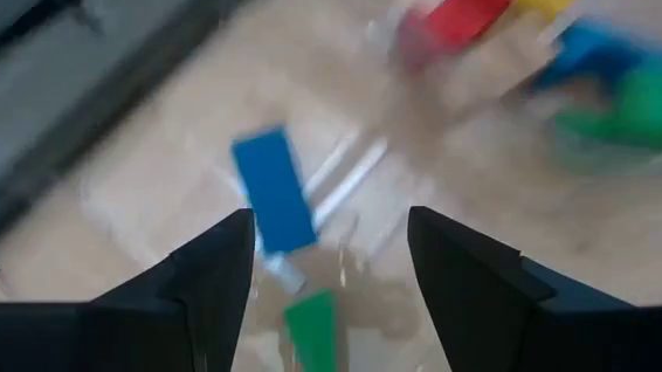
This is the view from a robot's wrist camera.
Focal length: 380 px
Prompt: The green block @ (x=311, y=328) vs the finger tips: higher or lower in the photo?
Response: lower

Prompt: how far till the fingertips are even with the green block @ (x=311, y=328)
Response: 0.049 m

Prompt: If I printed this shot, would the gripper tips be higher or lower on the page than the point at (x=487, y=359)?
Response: higher

